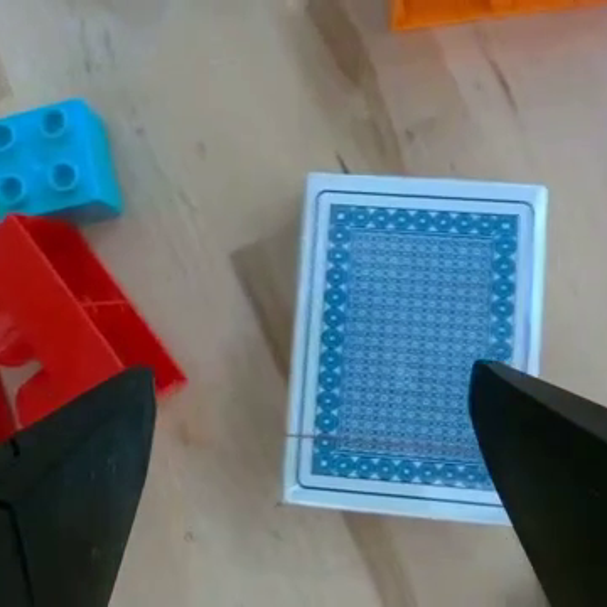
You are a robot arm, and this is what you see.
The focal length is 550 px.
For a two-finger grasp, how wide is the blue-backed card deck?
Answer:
~6.6 cm
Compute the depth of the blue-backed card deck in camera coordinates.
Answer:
~14.7 cm
